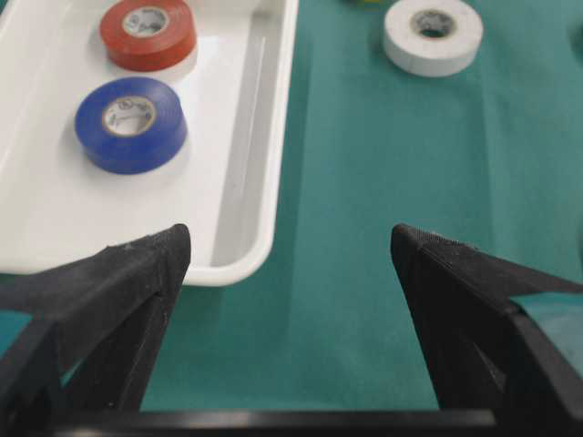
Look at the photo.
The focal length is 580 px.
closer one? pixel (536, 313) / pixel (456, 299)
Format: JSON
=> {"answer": "pixel (536, 313)"}
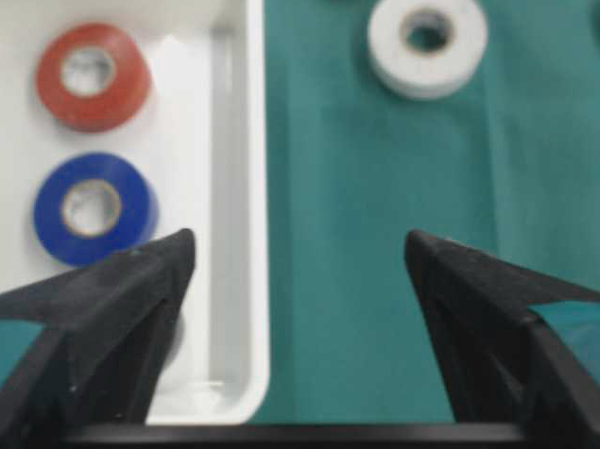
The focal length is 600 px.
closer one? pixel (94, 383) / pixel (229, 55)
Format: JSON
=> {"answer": "pixel (94, 383)"}
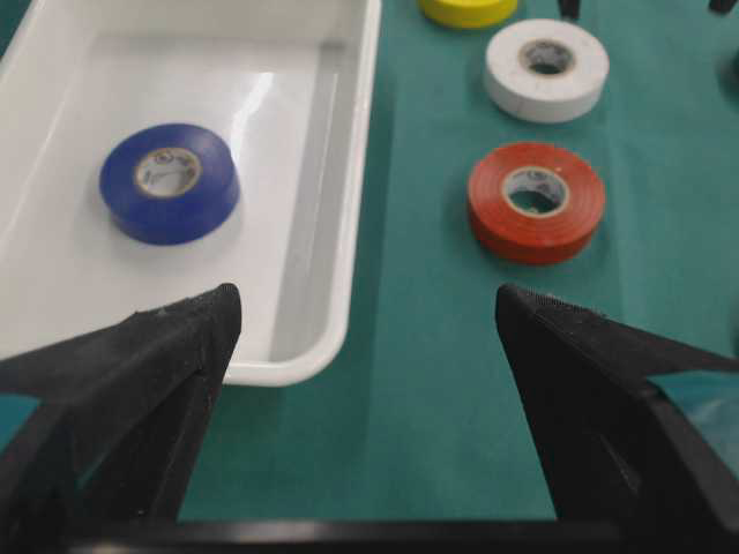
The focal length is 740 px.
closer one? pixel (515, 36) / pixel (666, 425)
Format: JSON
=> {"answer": "pixel (666, 425)"}
